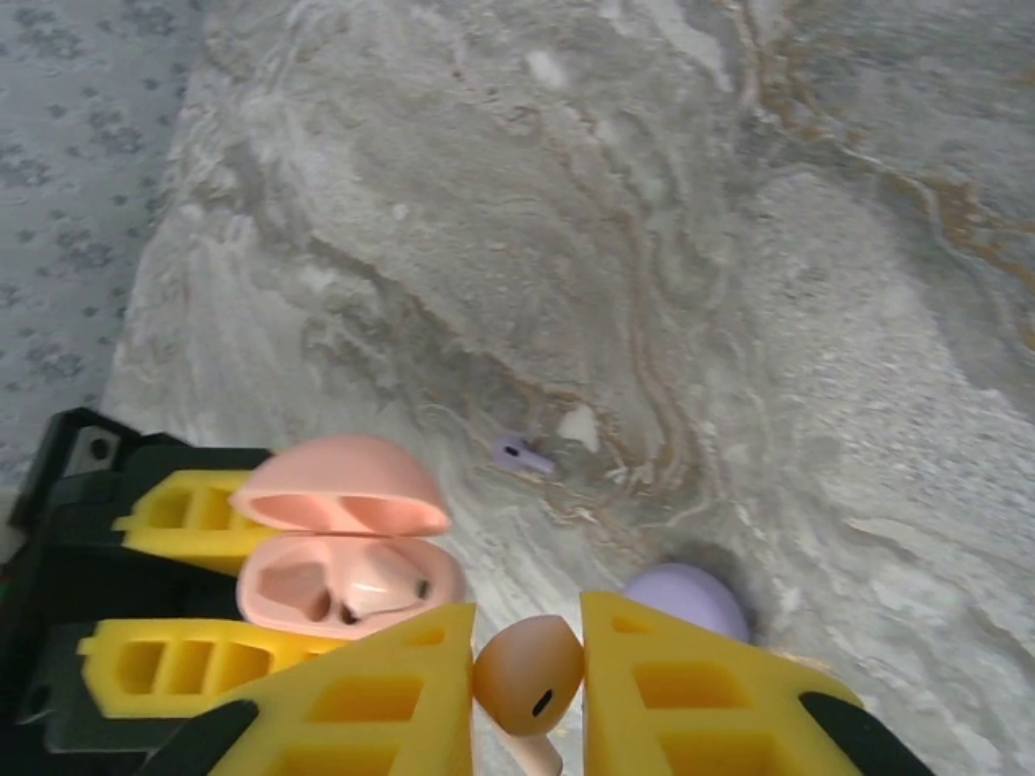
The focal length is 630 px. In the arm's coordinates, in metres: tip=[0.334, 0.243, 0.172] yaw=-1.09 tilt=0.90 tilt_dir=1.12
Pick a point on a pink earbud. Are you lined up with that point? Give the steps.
Pink earbud: at (529, 670)
Where the gripper would land, going straight down: (527, 627)
Offset right in the image ≈ 0.004 m
Offset up in the image ≈ -0.005 m
Image right, in the arm's axes = (cos(yaw), sin(yaw)) = (cos(-1.09), sin(-1.09)) = (0.462, -0.887)
Image up, in the arm's axes = (-sin(yaw), cos(yaw)) = (0.887, 0.462)
Move = offset right * image right + offset up * image up = 0.004 * (0.462, -0.887) + (-0.005) * (0.887, 0.462) = (-0.003, -0.006) m
New position = tip + move = (0.334, 0.243) + (-0.003, -0.006) = (0.331, 0.237) m
Distance to move = sqrt((-0.003)^2 + (-0.006)^2) = 0.007 m
Lined up (within 0.02 m)? 0.007 < 0.02, so yes
